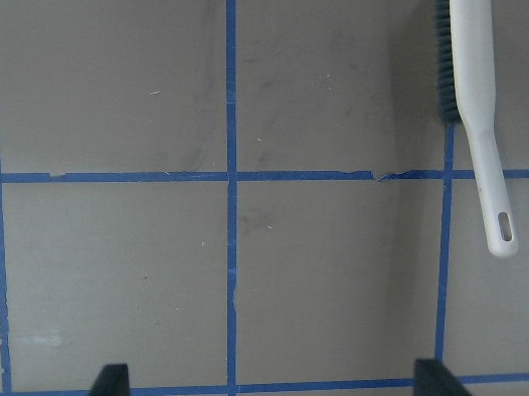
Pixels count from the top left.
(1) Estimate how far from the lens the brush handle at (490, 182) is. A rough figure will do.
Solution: 45 cm
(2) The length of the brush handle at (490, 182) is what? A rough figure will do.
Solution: 12 cm
